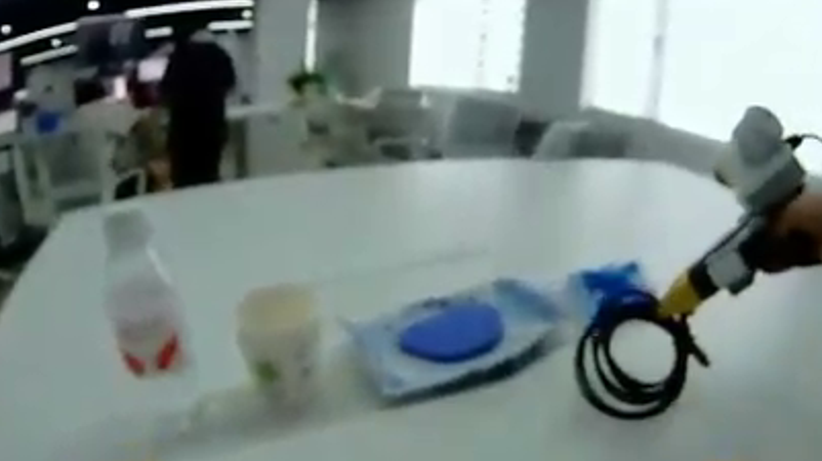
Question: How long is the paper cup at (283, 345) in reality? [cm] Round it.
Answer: 9 centimeters end to end.

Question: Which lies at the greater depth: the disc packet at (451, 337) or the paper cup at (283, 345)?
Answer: the disc packet

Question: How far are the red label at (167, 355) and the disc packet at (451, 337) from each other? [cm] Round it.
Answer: Approximately 25 centimeters.

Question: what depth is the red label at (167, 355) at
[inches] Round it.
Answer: Roughly 10 inches from the viewpoint.

